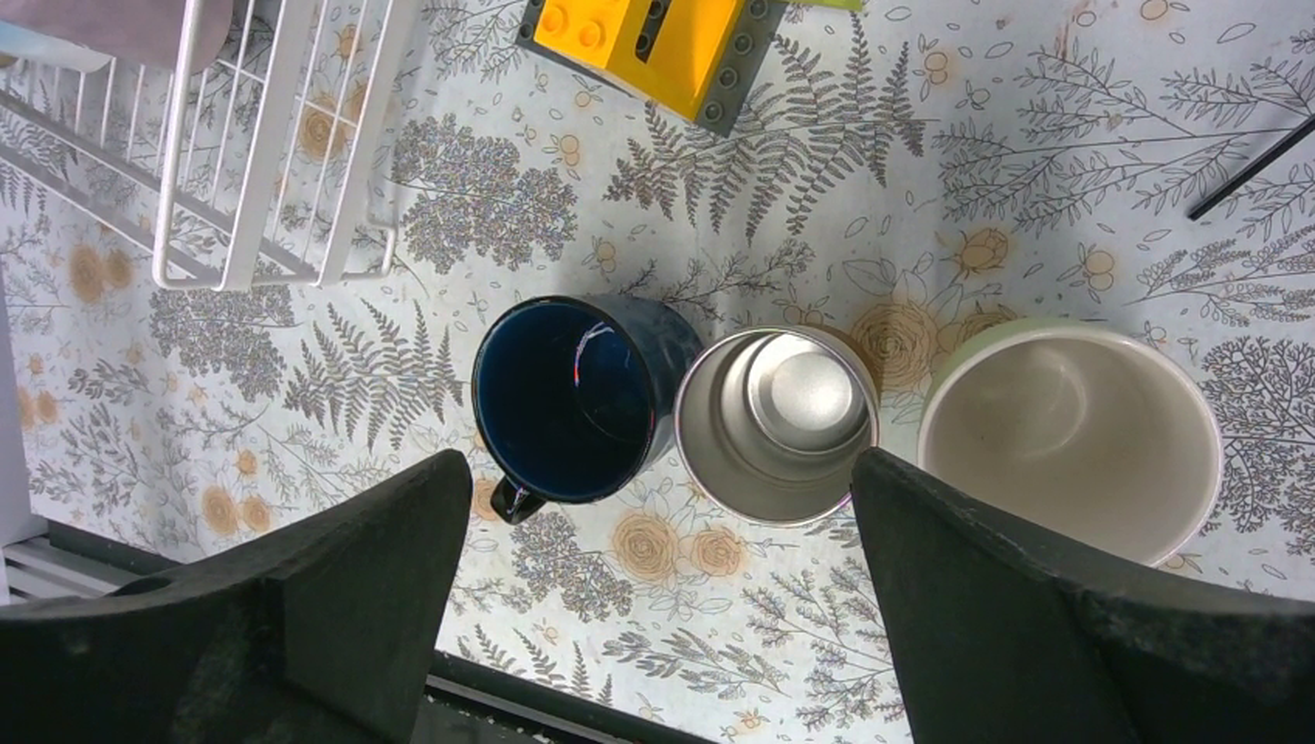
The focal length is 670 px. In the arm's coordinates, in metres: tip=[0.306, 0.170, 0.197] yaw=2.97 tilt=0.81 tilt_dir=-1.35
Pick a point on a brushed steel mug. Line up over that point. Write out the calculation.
Brushed steel mug: at (779, 388)
Where the gripper would land: (816, 365)
Offset right in the picture ≈ -0.018 m
Offset up in the picture ≈ -0.012 m
Picture right, in the arm's axes = (cos(yaw), sin(yaw)) = (cos(2.97), sin(2.97)) = (-0.985, 0.171)
Picture up, in the arm's axes = (-sin(yaw), cos(yaw)) = (-0.171, -0.985)
Move = offset right × picture right + offset up × picture up = -0.018 × (-0.985, 0.171) + (-0.012) × (-0.171, -0.985) = (0.020, 0.009) m
Goal = tip + move = (0.306, 0.170) + (0.020, 0.009) = (0.326, 0.179) m
Distance to move = √(0.020² + 0.009²) = 0.022 m
Lined up already (within 0.02 m)? 0.022 ≥ 0.02, so no
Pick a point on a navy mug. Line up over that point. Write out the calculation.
Navy mug: at (586, 357)
Where the gripper would land: (816, 365)
Offset right in the picture ≈ -0.121 m
Offset up in the picture ≈ 0.001 m
Picture right, in the arm's axes = (cos(yaw), sin(yaw)) = (cos(2.97), sin(2.97)) = (-0.985, 0.171)
Picture up, in the arm's axes = (-sin(yaw), cos(yaw)) = (-0.171, -0.985)
Move = offset right × picture right + offset up × picture up = -0.121 × (-0.985, 0.171) + 0.001 × (-0.171, -0.985) = (0.119, -0.022) m
Goal = tip + move = (0.306, 0.170) + (0.119, -0.022) = (0.425, 0.148) m
Distance to move = √(0.119² + (-0.022)²) = 0.121 m
Lined up already (within 0.02 m)? 0.121 ≥ 0.02, so no
